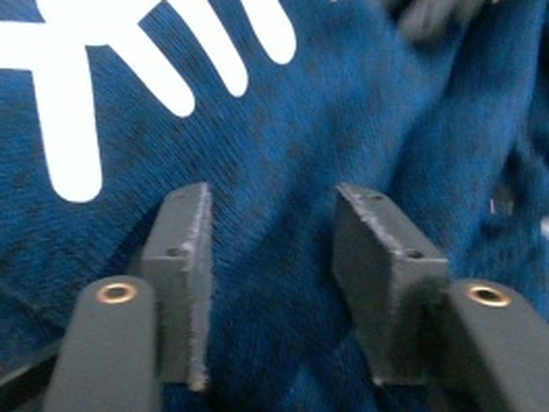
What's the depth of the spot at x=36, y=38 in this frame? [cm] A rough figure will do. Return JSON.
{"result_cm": 11}
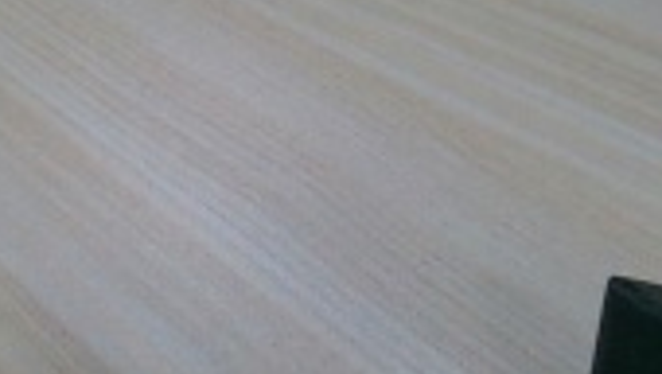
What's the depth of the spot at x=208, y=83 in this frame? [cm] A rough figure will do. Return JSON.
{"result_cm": 18}
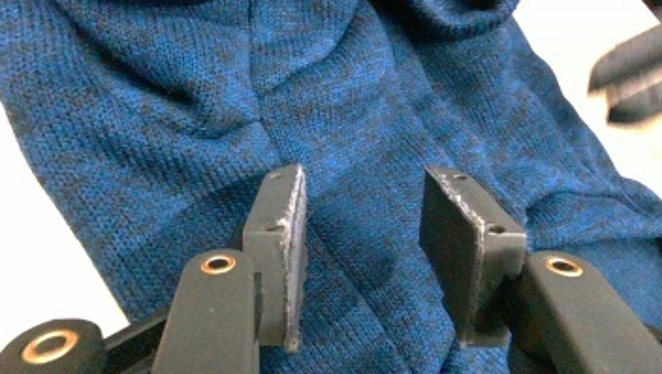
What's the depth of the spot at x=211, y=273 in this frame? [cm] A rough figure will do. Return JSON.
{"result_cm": 7}
